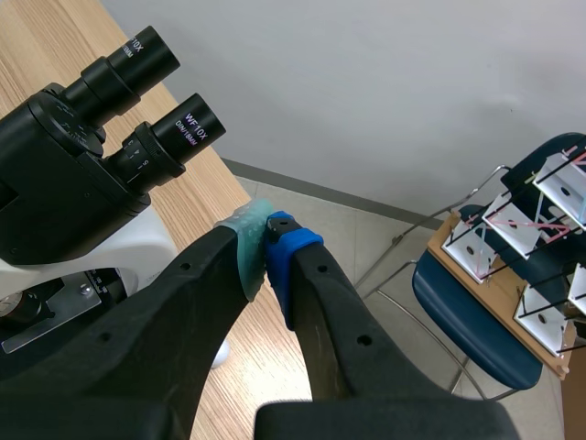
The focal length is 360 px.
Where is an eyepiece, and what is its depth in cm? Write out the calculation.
Position in the image: (111, 86)
Opposite edges: (78, 111), (165, 43)
Size in pixels = √((165 - 78)² + (111 - 43)²) = 110 px
Actual size ≈ 6.6 cm
Distance from the camera = focal length × actual size / size in pixels = 360 × 6.6 / 110 = 21.6 cm
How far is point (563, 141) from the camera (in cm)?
98.1
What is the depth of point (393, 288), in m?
1.49
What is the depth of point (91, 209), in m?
0.20
